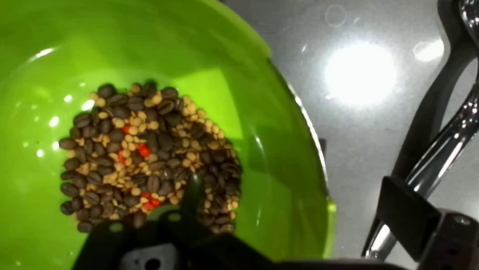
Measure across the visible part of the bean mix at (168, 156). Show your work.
Physical size: about 10.9 cm
Edge pixels: (67, 156), (236, 157)
Apparent size = sqrt((236 - 67)^2 + (157 - 156)^2) = 169 px
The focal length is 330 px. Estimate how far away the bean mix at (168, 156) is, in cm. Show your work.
Distance from the camera = focal length * physical size / apparent size = 330 * 10.9 / 169 = 21.3 cm
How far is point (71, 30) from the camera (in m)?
0.162
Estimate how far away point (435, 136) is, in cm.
20.4
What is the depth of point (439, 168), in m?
0.203
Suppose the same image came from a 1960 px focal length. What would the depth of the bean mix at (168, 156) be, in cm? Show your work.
Distance from the camera = focal length * physical size / apparent size = 1960 * 10.9 / 169 = 126.4 cm
